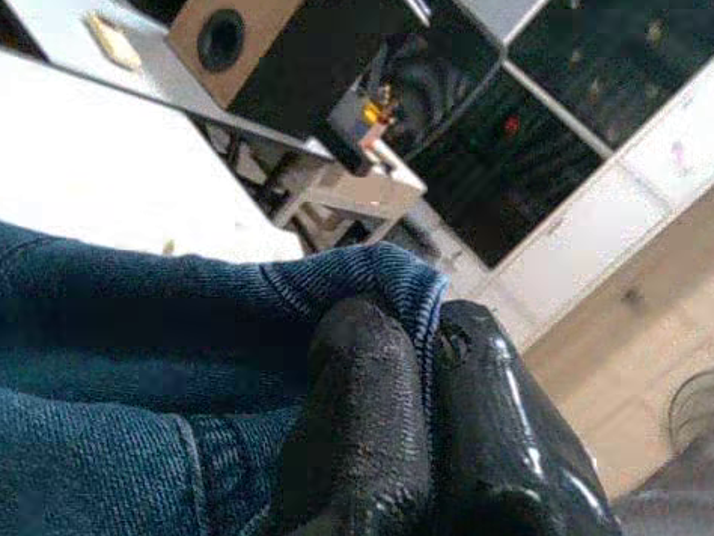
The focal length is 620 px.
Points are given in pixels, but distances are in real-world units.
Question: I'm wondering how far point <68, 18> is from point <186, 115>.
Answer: Approximately 0.208 meters

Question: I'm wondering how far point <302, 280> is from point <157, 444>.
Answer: Approximately 0.034 meters

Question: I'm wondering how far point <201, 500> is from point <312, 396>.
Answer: Approximately 0.032 meters

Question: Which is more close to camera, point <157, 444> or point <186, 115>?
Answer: Point <157, 444>

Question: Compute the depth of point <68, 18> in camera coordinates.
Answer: Approximately 0.890 meters

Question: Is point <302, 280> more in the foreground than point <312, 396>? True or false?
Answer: False

